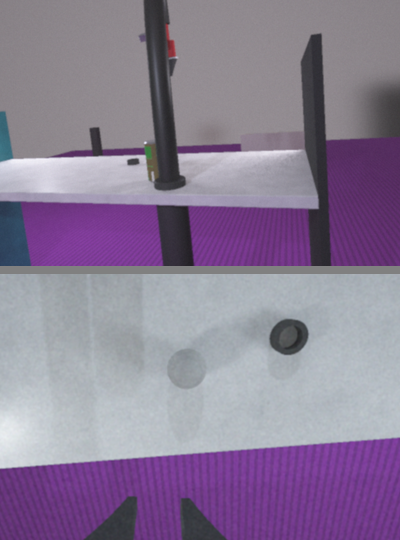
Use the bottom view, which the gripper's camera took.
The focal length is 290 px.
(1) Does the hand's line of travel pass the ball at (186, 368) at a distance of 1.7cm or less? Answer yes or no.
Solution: no
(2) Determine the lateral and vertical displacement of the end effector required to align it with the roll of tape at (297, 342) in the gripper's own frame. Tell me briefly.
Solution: Move the gripper 19.3cm to the right and 4.3cm up.
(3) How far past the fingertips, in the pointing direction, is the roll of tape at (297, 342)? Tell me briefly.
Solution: 31.6cm more.
